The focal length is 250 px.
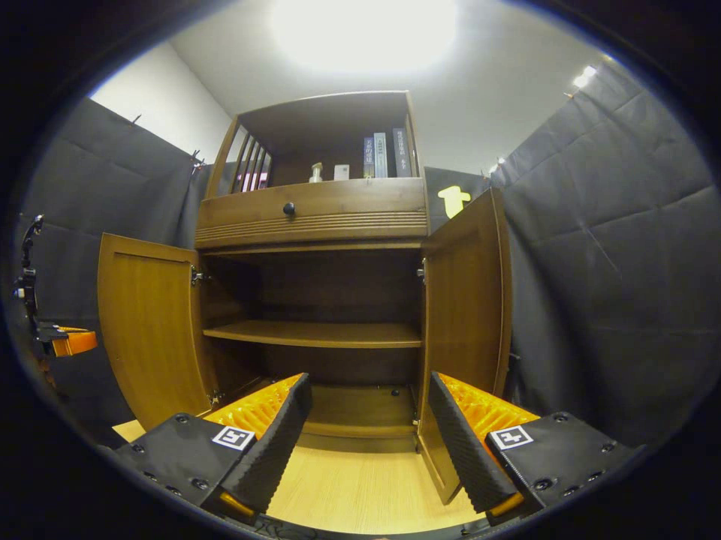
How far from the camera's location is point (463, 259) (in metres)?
0.260

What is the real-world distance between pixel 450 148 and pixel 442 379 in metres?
1.697

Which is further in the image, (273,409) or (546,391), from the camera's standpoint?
(546,391)

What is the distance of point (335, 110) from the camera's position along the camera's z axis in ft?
1.999

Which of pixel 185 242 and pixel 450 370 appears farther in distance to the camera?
pixel 185 242

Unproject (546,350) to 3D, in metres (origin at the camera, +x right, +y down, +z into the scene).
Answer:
(0.770, 0.379, 0.731)

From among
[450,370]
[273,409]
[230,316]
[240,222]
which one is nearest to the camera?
[273,409]

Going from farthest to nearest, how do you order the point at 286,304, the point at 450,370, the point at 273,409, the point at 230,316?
the point at 286,304 > the point at 230,316 > the point at 450,370 > the point at 273,409

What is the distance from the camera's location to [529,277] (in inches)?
36.04

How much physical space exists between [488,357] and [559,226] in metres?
0.846

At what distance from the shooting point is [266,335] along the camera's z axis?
1.570 feet

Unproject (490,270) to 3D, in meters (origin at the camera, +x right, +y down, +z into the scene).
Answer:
(0.116, 0.000, 0.193)

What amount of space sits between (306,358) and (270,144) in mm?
937

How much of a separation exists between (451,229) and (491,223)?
0.109 m

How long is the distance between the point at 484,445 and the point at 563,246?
0.940 m

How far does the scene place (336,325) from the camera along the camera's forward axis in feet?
2.118

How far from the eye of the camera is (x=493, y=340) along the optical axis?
182 millimetres

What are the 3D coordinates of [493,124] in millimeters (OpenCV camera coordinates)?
(969, -1242, 1279)

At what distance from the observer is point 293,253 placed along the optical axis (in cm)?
51.8

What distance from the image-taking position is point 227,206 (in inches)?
19.43

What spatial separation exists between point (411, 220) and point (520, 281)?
881 mm

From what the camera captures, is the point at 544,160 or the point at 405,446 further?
the point at 544,160

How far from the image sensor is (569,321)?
616 millimetres
